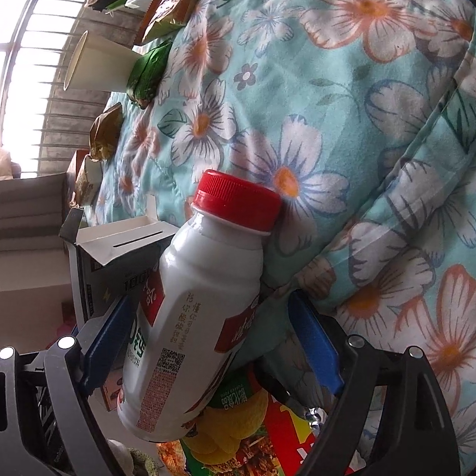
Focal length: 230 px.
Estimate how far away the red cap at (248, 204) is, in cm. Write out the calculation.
Actual span ≈ 3.8 cm
Edge pixels: (197, 187), (278, 214)
Span in pixels = √((278 − 197)² + (214 − 187)²) = 85 px
Distance from the camera = focal length × actual span ÷ span in pixels = 230 × 3.8 ÷ 85 = 10.3 cm
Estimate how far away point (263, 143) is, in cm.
10.8
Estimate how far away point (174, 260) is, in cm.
10.5
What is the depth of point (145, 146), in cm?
20.6
